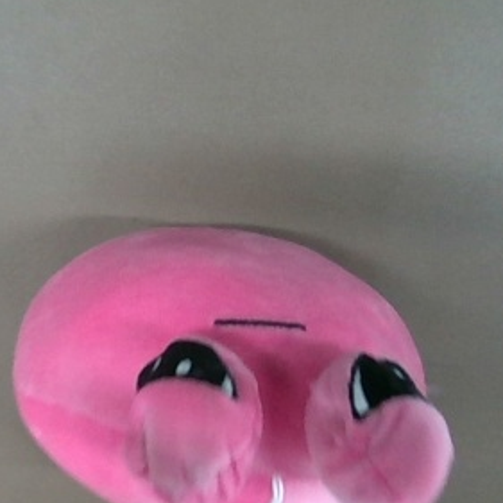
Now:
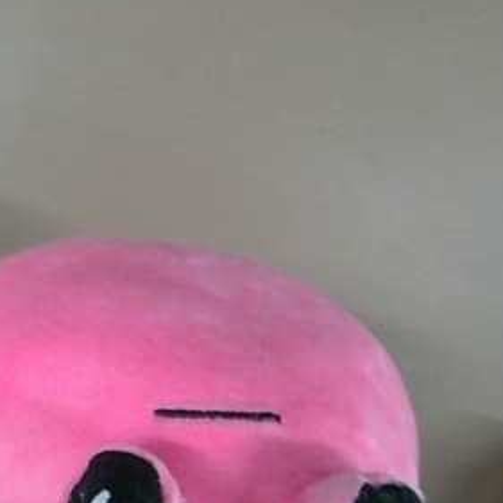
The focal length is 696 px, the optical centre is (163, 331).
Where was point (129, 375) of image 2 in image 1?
moved
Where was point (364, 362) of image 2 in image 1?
moved
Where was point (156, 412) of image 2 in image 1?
moved
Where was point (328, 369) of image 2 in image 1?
moved
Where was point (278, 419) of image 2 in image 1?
moved
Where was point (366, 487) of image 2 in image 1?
moved
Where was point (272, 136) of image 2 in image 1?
out of view
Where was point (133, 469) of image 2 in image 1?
moved
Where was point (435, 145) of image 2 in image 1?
out of view
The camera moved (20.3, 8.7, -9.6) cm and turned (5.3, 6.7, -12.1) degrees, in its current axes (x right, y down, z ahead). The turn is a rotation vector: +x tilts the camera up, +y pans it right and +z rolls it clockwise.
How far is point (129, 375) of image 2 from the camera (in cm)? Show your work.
Match in image 1: it moved, so can't triangulate
Estimated depth ≈ 19.0 cm
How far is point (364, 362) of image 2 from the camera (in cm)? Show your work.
Match in image 1: it moved, so can't triangulate
Estimated depth ≈ 21.4 cm
